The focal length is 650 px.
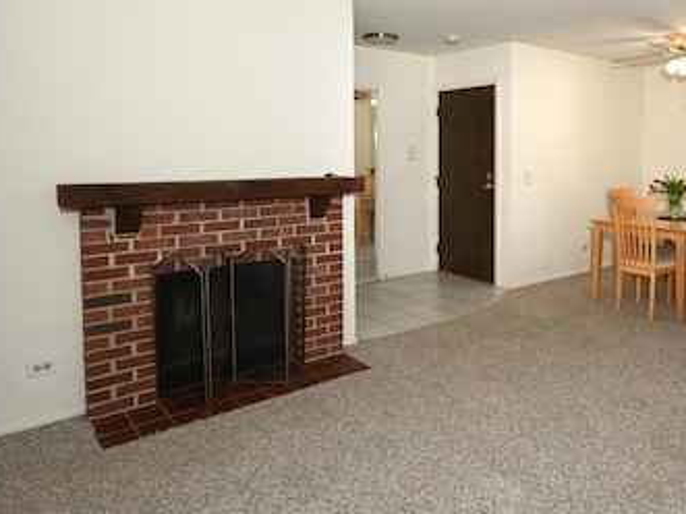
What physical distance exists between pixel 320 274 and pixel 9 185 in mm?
1668

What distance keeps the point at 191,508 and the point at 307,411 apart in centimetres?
96

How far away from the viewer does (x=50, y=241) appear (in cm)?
343

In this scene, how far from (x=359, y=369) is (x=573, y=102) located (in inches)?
155

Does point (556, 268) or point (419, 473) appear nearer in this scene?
point (419, 473)

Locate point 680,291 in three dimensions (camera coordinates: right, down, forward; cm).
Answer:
(258, 26, 458)

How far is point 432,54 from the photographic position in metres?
6.56

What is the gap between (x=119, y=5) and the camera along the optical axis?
3524 millimetres

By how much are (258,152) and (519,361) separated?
203 cm

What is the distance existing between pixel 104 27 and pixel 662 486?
3.32 metres

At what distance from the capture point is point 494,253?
6210mm

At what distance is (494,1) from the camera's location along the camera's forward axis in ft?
13.8

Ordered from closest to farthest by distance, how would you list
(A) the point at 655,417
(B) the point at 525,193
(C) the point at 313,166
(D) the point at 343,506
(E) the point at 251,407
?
(D) the point at 343,506
(A) the point at 655,417
(E) the point at 251,407
(C) the point at 313,166
(B) the point at 525,193

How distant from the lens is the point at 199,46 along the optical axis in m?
3.76

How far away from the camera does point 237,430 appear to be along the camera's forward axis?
3.24m

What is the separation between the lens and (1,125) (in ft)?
10.8

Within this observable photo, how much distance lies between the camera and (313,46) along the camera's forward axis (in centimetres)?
414

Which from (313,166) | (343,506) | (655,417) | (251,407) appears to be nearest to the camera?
(343,506)

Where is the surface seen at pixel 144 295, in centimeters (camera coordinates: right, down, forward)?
(-98, 20, 357)

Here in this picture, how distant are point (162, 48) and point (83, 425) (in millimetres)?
1939

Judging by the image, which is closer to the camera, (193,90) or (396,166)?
(193,90)

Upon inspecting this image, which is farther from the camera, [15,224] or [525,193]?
[525,193]

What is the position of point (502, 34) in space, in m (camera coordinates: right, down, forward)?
(1.36, -1.88, 5.37)
